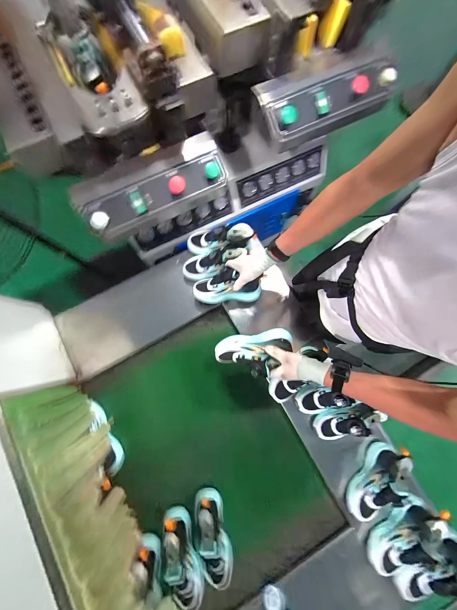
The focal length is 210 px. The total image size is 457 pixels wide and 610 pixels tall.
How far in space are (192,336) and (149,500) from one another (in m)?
0.513

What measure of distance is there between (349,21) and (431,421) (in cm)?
99.9

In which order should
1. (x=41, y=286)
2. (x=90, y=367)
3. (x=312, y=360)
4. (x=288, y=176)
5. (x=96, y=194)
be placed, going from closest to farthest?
(x=312, y=360) < (x=96, y=194) < (x=90, y=367) < (x=288, y=176) < (x=41, y=286)

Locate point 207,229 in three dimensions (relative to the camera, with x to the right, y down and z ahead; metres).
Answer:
(-0.093, -0.327, 0.901)

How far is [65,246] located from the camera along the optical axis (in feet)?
3.347

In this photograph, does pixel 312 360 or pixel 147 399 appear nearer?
pixel 312 360

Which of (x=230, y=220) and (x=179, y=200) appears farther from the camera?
(x=230, y=220)

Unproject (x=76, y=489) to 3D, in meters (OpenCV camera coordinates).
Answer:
(-0.367, 0.445, 0.500)

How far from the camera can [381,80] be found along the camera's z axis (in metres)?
0.620

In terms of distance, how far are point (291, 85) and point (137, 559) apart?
1336 millimetres

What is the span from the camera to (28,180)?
76.4cm

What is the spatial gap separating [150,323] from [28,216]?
706 millimetres

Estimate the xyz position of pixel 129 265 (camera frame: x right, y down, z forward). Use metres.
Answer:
(-0.625, -0.249, 1.307)

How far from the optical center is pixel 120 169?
577 mm

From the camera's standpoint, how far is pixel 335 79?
58.6cm

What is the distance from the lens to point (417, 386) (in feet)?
1.266

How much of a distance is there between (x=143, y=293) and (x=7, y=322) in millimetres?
357

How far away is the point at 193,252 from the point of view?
754 millimetres

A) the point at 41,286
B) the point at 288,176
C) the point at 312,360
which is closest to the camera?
the point at 312,360

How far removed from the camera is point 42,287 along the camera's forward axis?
1220mm

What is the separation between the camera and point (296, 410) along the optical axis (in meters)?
0.672

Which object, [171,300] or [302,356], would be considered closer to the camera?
[302,356]

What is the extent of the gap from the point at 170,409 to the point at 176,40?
108.0cm
